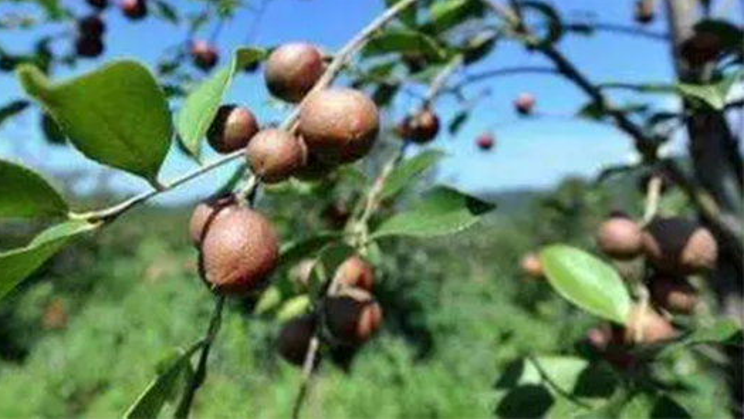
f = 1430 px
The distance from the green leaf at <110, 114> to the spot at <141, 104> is 1cm.
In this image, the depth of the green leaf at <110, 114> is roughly 42cm.
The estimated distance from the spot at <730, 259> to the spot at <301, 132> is 33cm.
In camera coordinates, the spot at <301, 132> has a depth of 46cm.
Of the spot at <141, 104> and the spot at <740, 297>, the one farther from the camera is the spot at <740, 297>.
